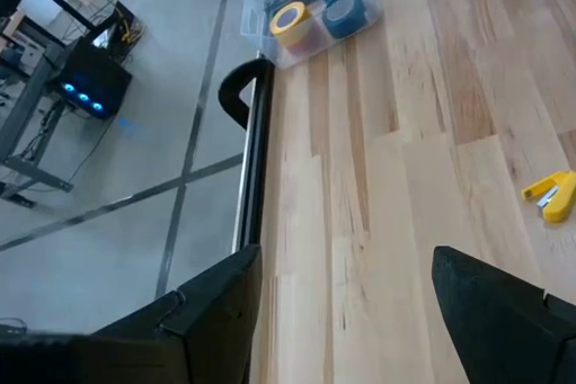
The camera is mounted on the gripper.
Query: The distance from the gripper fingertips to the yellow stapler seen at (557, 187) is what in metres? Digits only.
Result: 0.247
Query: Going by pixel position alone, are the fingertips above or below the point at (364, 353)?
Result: above
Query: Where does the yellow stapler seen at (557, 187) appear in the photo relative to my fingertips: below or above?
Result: above
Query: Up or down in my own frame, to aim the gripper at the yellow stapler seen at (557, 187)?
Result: down
